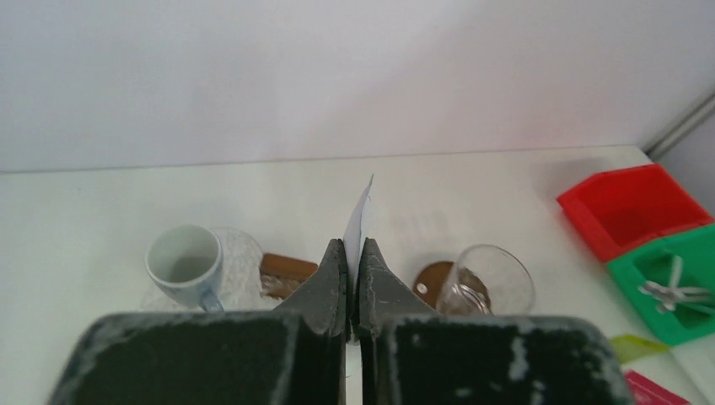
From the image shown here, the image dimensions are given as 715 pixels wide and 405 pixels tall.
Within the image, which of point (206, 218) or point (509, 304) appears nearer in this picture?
point (509, 304)

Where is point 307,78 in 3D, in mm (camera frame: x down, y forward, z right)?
(-155, 450, -65)

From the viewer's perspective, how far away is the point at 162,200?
0.482 m

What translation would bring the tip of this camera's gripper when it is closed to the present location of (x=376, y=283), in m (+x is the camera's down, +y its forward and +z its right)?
(0.003, -0.053, 0.006)

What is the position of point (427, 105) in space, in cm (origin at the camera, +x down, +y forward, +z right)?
(-14.4, 53.0, 9.9)

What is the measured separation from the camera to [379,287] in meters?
0.094

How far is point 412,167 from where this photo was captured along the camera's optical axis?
0.601 m

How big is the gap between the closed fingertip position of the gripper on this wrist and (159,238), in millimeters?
283

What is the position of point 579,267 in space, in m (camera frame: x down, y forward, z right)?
(0.096, 0.536, 0.328)

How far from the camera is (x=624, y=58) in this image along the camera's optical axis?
540mm

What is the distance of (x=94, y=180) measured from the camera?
0.481 metres

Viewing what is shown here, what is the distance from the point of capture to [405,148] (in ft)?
1.965

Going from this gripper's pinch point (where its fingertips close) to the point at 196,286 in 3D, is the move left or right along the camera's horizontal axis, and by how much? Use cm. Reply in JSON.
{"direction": "left", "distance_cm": 15.1}

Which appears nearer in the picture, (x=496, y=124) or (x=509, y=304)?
(x=509, y=304)

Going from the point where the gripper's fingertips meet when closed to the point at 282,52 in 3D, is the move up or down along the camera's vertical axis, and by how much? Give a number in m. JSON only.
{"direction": "up", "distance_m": 0.191}

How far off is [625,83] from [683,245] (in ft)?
0.882

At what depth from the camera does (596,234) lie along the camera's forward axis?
1.742 ft

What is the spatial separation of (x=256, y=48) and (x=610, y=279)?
579 millimetres

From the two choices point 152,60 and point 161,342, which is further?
point 152,60

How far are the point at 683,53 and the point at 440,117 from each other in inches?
15.47

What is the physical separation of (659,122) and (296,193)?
714 millimetres

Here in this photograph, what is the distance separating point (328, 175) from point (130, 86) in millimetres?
277

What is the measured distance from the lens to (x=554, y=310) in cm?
48.6

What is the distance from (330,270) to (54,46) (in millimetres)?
423

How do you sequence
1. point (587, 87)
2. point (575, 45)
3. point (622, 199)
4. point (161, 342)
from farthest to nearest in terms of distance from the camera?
point (622, 199) → point (587, 87) → point (575, 45) → point (161, 342)

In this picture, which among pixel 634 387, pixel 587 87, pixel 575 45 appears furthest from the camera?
pixel 587 87

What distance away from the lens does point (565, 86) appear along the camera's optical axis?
560mm
